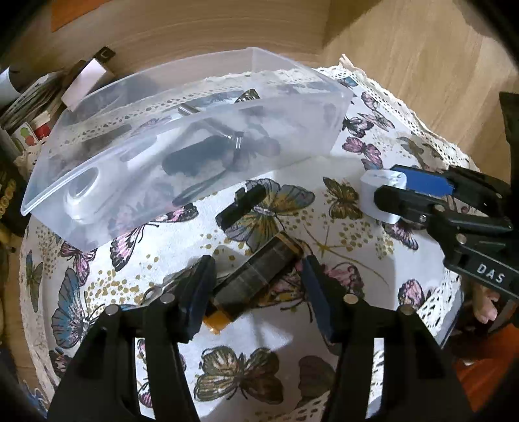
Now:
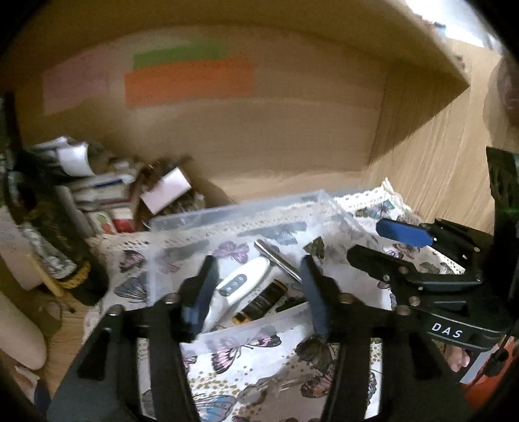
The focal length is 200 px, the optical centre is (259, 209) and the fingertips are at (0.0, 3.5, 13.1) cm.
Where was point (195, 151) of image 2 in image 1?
[118, 46]
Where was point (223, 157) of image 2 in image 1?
[148, 44]
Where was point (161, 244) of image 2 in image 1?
[79, 138]
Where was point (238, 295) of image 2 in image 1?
[144, 160]
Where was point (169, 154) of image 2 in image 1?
[91, 54]
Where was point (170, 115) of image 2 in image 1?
[95, 21]
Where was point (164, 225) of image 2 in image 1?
[77, 110]
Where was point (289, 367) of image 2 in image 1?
[211, 253]
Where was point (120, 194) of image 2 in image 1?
[37, 97]
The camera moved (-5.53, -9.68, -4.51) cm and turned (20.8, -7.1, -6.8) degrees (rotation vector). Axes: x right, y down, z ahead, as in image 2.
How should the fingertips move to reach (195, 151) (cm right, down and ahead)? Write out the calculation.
Same point in image 1: (118, 46)
Lens distortion: too large to triangulate
Depth by eye ≈ 31.8 cm
Right of the camera ≈ -10.9 cm
Down from the camera ≈ -9.8 cm
From the fingertips = (right, down, depth) − fingertips = (-10.9, -9.8, 31.8) − (0.0, 3.5, 13.1) = (-10.9, -13.3, 18.7) cm
Would closing now pinch that exact spot? no
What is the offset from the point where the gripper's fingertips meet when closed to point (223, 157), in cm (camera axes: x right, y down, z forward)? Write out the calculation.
Same point in image 1: (148, 44)
Lens distortion: too large to triangulate
Depth by eye ≈ 34.1 cm
Right of the camera ≈ -6.4 cm
Down from the camera ≈ -9.2 cm
From the fingertips = (right, down, depth) − fingertips = (-6.4, -9.2, 34.1) − (0.0, 3.5, 13.1) = (-6.4, -12.7, 21.0) cm
Would closing now pinch that exact spot? no
